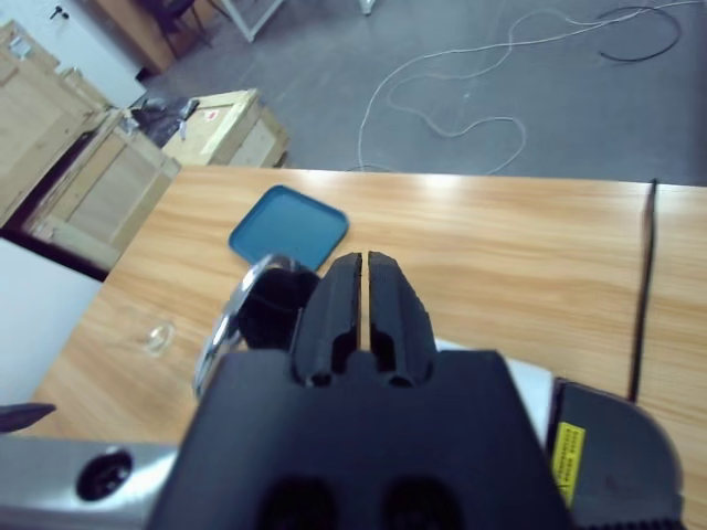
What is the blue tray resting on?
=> The blue tray is resting on the wood-grain table.
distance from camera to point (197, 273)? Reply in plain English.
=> Seen from the camera, point (197, 273) lies at a depth of 66.9cm.
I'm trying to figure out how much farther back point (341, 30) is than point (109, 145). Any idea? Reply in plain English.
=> From the camera, point (341, 30) is more distant than point (109, 145) by 162.8cm.
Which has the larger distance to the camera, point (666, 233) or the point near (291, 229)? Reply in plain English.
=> Of point (666, 233) and the point near (291, 229), the one sitting further away is the point near (291, 229).
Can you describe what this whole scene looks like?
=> A dark two-fingered gripper reaches out over a light wood-grain table that holds a blue tray, a shiny rounded metallic object and a small clear glass-like item. Wooden crates stand beyond the table on the left. Behind it is a grey floor with loose cables lying across it.
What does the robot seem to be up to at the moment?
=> Hovering over a table, gripper closed
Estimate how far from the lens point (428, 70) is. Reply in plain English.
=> The camera is separated from point (428, 70) by 193.5cm.
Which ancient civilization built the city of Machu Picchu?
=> Machu Picchu was built by the Inca civilization in the 15th century.
